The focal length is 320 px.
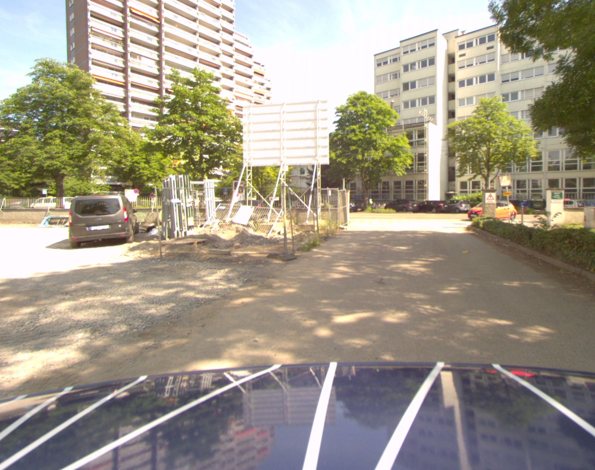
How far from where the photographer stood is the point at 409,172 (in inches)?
1675

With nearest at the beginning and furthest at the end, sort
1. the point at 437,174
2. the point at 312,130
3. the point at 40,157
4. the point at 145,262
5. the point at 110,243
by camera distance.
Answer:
the point at 145,262
the point at 110,243
the point at 312,130
the point at 40,157
the point at 437,174

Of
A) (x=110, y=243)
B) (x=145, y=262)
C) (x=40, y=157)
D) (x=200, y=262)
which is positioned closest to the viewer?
(x=200, y=262)

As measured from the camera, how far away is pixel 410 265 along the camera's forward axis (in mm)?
7827

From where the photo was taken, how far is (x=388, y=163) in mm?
35204

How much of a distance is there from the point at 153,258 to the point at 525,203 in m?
40.9

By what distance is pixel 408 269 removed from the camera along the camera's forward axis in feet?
24.3

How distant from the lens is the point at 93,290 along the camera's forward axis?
7.03 meters

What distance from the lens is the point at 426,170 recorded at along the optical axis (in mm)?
40154

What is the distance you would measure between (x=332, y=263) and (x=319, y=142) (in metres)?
10.1

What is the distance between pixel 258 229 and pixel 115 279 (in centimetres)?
776

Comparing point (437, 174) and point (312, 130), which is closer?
point (312, 130)

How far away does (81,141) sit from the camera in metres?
29.2

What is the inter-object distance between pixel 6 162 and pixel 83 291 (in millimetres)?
24214

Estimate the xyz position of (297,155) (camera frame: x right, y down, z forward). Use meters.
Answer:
(0.08, -4.42, 17.28)

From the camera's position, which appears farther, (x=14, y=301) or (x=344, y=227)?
(x=344, y=227)

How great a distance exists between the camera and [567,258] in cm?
587

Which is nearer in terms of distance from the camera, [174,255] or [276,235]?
[174,255]

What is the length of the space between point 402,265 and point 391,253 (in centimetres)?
170

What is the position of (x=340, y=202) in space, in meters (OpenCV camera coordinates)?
(2.40, -1.78, 16.69)

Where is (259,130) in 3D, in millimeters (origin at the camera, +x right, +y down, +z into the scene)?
(-2001, -5911, 17771)

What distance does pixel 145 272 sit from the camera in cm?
836

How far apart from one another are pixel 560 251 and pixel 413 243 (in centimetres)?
521
